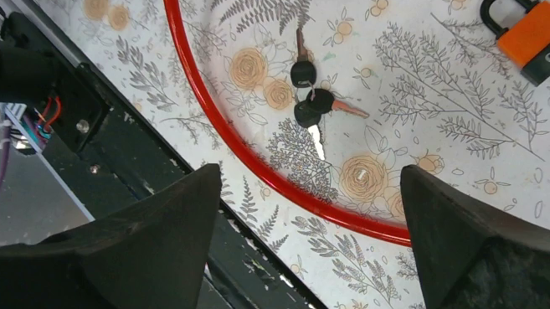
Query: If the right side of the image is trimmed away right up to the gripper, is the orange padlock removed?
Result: Yes
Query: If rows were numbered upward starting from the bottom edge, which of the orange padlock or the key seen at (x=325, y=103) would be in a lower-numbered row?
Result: The key
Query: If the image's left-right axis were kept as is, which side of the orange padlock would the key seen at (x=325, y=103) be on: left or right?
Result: Left
